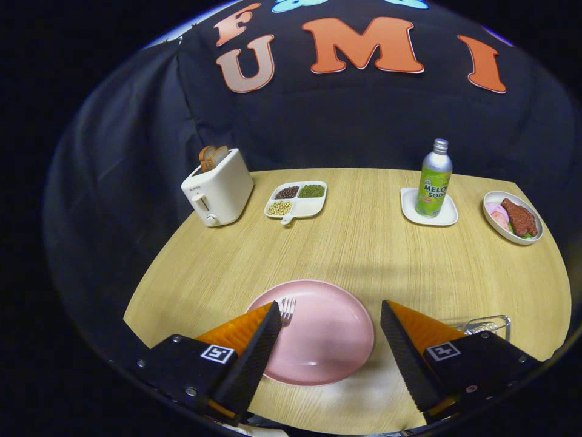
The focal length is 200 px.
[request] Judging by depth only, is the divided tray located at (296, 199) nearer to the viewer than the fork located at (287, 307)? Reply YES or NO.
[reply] NO.
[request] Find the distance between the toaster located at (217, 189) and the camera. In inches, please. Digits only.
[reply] 17.9
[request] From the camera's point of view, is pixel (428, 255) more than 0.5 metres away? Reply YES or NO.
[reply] NO.
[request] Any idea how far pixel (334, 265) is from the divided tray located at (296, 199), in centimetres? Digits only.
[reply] 23.4
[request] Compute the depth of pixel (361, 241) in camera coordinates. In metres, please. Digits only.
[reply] 0.369
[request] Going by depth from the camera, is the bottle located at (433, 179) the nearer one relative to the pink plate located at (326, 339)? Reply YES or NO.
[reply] NO.
